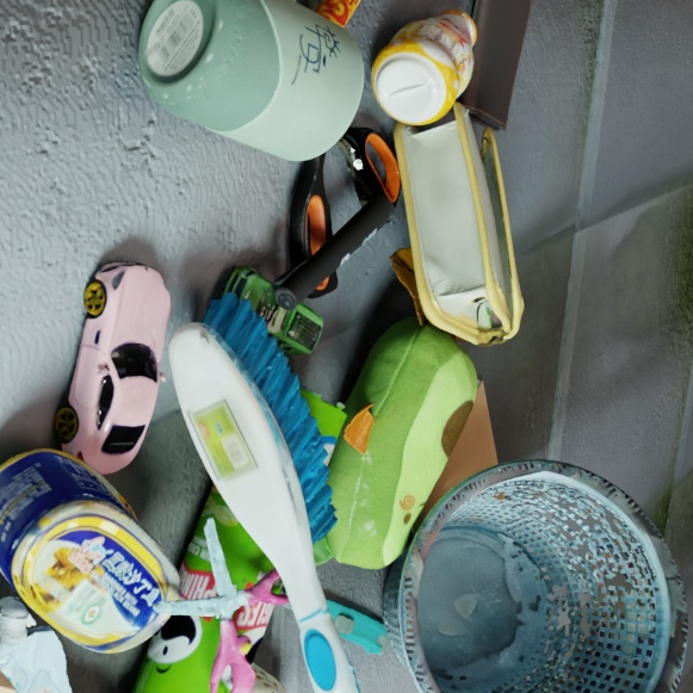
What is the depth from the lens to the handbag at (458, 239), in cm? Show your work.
Edge pixels: (455, 104), (495, 344)
True span parallel to the image plane ≈ 18.7 cm
Apparent span = √((495 - 455)² + (344 - 104)²) = 243 px
Focal length ≈ 1090 px
Distance = focal length × true span / apparent span = 1090 × 18.7 / 243 = 83.9 cm
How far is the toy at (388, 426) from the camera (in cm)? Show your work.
Edge pixels: (433, 327), (321, 562)
True span parallel to the image plane ≈ 19.9 cm
Apparent span = √((433 - 321)² + (562 - 327)²) = 260 px
Distance = focal length × true span / apparent span = 1090 × 19.9 / 260 = 83.4 cm
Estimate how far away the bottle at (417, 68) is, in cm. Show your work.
Edge pixels: (424, 18), (424, 126)
True span parallel to the image plane ≈ 7.7 cm
Apparent span = 126 - 18 = 108 px
Distance = focal length × true span / apparent span = 1090 × 7.7 / 108 = 77.7 cm
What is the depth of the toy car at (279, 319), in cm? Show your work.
Edge pixels: (229, 274), (316, 345)
True span parallel to the image plane ≈ 7.4 cm
Apparent span = √((316 - 229)² + (345 - 274)²) = 112 px
Distance = focal length × true span / apparent span = 1090 × 7.4 / 112 = 72.0 cm
